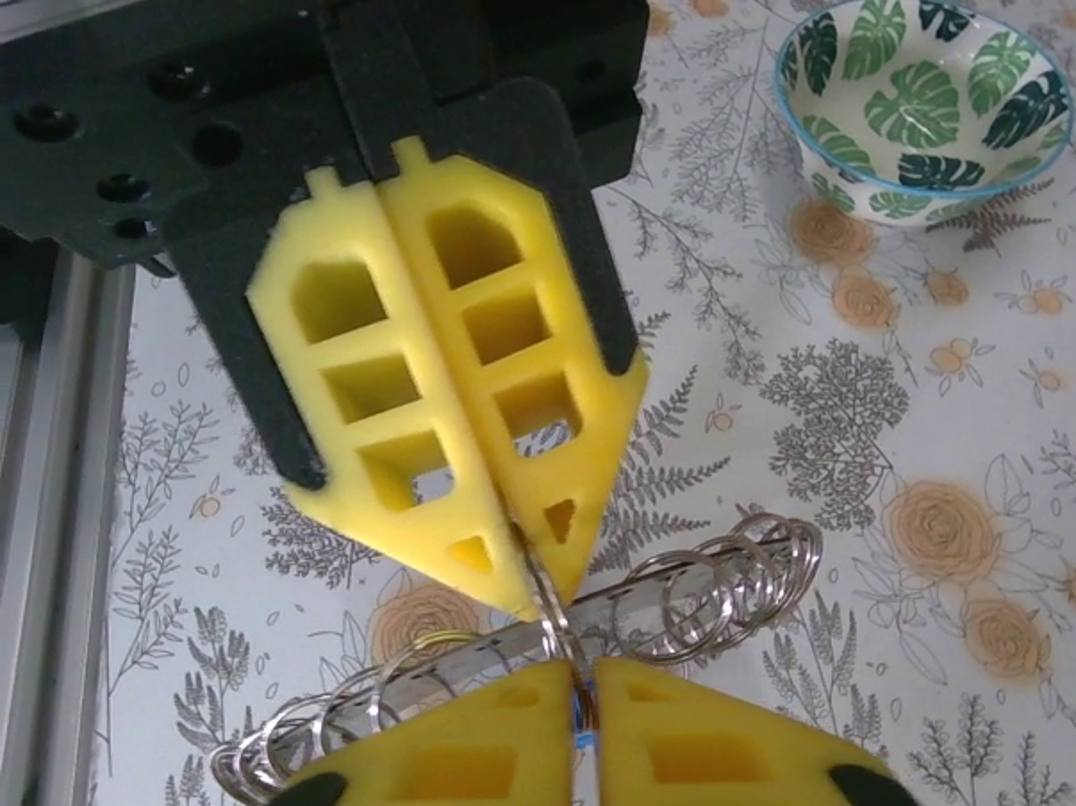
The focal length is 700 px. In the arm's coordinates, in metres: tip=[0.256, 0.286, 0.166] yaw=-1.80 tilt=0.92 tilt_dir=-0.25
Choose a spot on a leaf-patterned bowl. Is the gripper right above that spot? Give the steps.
Leaf-patterned bowl: pixel (921, 106)
Going straight down, the gripper lands at: (572, 749)
Offset right in the image ≈ 0.174 m
Offset up in the image ≈ 0.279 m
Image right, in the arm's axes = (cos(yaw), sin(yaw)) = (cos(-1.80), sin(-1.80)) = (-0.227, -0.974)
Image up, in the arm's axes = (-sin(yaw), cos(yaw)) = (0.974, -0.227)
Move = offset right × image right + offset up × image up = 0.174 × (-0.227, -0.974) + 0.279 × (0.974, -0.227) = (0.232, -0.233) m
Target = tip + move = (0.256, 0.286) + (0.232, -0.233) = (0.488, 0.053) m
Distance to move = √(0.232² + (-0.233)²) = 0.329 m
Lined up (within 0.02 m)? 0.329 ≥ 0.02, so no
